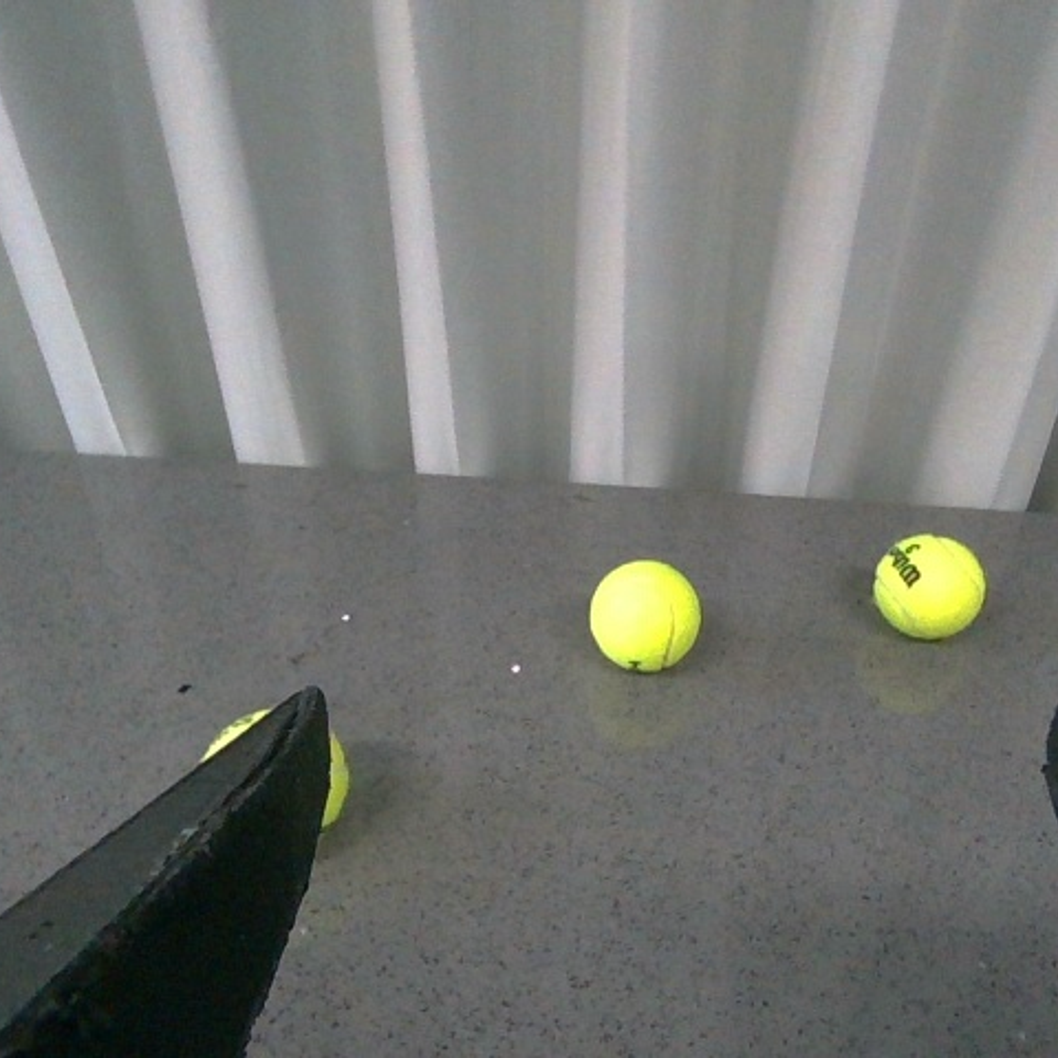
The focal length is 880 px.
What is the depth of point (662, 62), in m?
0.586
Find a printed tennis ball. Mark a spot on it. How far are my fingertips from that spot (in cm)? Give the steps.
Where the fingertips would meet: pixel (677, 727), depth: about 10.2 cm
Printed tennis ball: pixel (642, 600), depth: about 51.6 cm
Ahead = object depth - fingertip depth = 51.6 - 10.2 = 41.4 cm
Right of the fingertips: about 1.6 cm
Down from the fingertips: about 1.3 cm
Total distance = sqrt(ahead^2 + right^2 + down^2) = sqrt(41.4^2 + 1.6^2 + 1.3^2) = 41.5 cm
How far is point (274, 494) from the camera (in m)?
0.715
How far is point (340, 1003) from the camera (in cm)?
35.5
